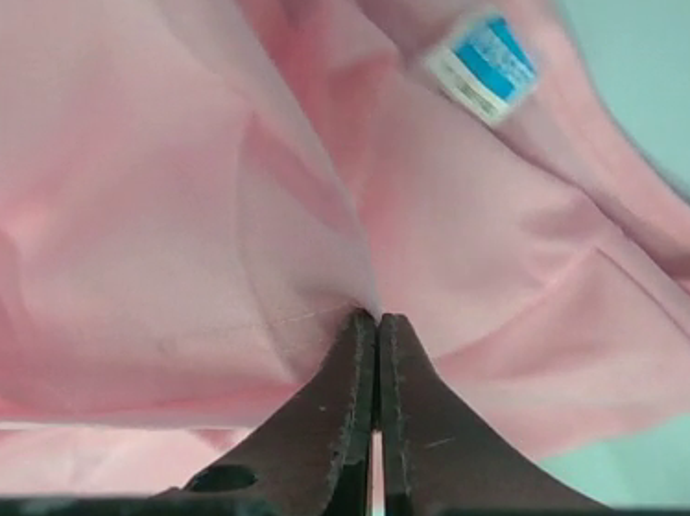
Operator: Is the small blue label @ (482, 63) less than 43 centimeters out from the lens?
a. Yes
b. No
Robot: a
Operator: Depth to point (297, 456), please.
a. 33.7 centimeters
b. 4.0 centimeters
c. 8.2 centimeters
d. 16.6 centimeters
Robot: c
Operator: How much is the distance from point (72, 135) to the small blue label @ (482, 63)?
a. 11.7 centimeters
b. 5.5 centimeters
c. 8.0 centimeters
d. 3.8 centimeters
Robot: a
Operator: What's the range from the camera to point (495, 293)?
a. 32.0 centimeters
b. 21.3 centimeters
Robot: b
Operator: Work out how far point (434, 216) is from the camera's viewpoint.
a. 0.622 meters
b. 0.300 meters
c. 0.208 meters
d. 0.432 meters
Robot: c
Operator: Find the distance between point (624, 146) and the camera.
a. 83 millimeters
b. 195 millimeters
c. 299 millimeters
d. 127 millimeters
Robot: b
